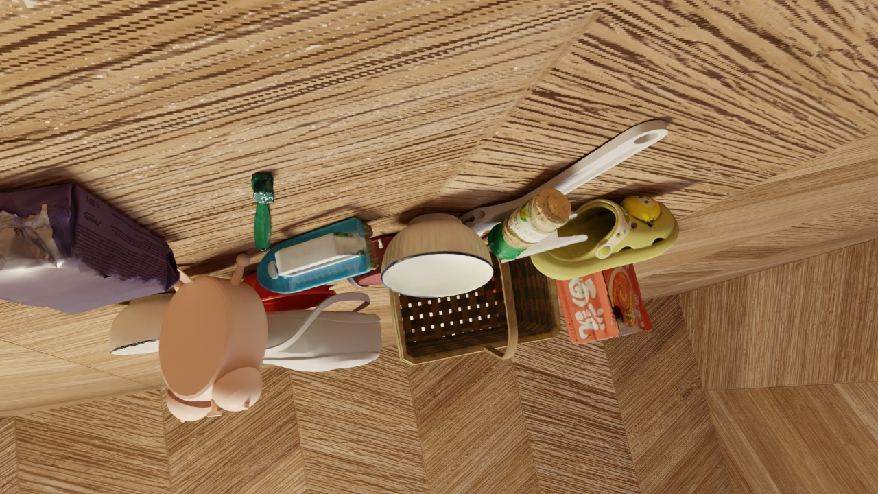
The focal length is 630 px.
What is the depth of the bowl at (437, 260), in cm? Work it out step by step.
Edge pixels: (381, 268), (493, 268)
Real size across the line of sight ≈ 12.0 cm
Apparent size = 493 - 381 = 112 px
Depth = focal length × real size / apparent size = 630 × 12.0 / 112 = 67.5 cm
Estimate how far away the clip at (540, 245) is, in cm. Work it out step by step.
Edge pixels: (501, 259), (587, 236)
Real size across the line of sight ≈ 10.0 cm
Apparent size = √((587 - 501)² + (259 - 236)²) = 89 px
Depth = focal length × real size / apparent size = 630 × 10.0 / 89 = 70.8 cm
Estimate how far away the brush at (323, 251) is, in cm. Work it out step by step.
Edge pixels: (256, 275), (370, 242)
Real size across the line of sight ≈ 12.0 cm
Apparent size = √((370 - 256)² + (275 - 242)²) = 119 px
Depth = focal length × real size / apparent size = 630 × 12.0 / 119 = 63.5 cm
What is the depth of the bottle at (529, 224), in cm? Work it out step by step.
Edge pixels: (492, 253), (566, 197)
Real size across the line of sight ≈ 9.3 cm
Apparent size = √((566 - 492)² + (253 - 197)²) = 93 px
Depth = focal length × real size / apparent size = 630 × 9.3 / 93 = 63.0 cm
